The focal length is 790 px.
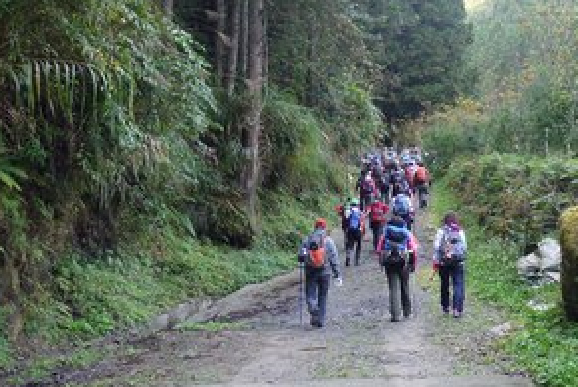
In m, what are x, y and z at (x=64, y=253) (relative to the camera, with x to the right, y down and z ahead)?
(-3.27, 0.85, 11.72)

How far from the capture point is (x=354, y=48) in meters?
24.0

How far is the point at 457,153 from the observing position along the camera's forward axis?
1521 inches

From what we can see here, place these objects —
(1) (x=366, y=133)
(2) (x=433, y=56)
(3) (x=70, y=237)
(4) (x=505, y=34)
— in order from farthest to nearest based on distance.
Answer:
1. (4) (x=505, y=34)
2. (2) (x=433, y=56)
3. (1) (x=366, y=133)
4. (3) (x=70, y=237)

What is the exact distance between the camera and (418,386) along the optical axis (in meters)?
7.82

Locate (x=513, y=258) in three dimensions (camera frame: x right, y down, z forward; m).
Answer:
(4.34, 1.24, 15.51)

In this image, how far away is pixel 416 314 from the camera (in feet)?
41.3

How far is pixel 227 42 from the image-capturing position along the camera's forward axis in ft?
63.4

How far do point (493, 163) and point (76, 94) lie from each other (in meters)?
18.1

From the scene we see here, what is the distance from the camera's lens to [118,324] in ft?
37.5

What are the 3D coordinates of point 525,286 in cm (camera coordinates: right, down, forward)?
(383, 149, 1305)

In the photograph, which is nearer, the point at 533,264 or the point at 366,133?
the point at 533,264

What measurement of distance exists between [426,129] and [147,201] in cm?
3187

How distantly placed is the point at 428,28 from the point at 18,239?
114ft

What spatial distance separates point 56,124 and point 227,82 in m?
9.68

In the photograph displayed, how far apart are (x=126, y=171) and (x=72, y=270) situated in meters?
1.64

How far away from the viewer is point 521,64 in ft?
146

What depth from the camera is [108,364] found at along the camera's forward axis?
9.71 metres

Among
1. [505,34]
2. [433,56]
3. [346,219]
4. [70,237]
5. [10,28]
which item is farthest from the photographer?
[505,34]

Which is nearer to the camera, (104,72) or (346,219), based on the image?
(104,72)

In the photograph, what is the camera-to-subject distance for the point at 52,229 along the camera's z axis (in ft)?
37.0

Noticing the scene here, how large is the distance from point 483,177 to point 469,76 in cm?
2004

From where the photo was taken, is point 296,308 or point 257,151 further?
point 257,151
